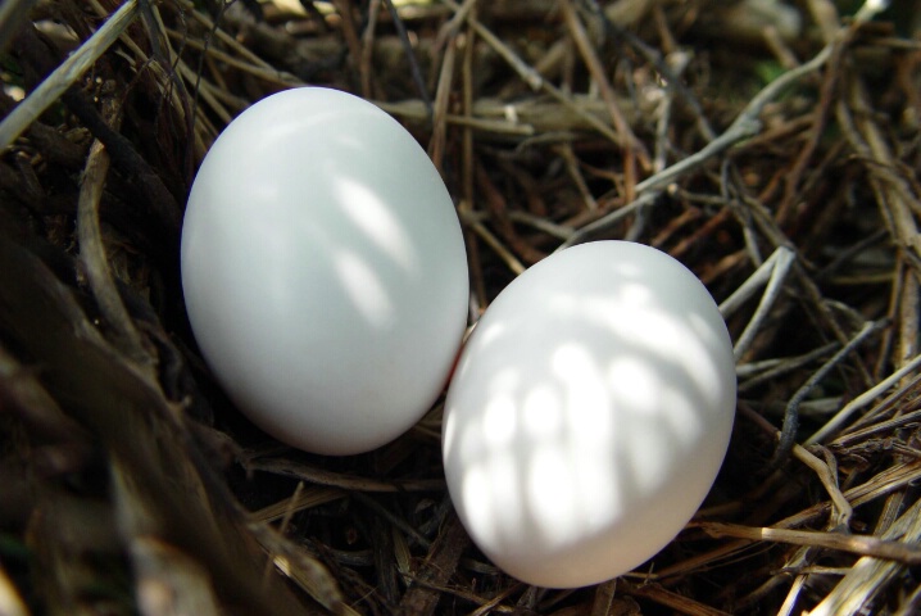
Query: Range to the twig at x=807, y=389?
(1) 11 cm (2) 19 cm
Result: 1
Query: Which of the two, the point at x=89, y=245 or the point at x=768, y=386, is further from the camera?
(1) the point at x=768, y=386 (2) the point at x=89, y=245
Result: 1
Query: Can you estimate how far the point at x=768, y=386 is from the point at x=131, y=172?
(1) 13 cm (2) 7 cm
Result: 2
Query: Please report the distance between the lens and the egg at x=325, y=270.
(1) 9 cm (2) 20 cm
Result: 1
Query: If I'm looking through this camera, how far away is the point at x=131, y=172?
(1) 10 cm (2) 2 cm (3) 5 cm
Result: 1
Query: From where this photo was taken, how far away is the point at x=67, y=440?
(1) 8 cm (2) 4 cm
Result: 1
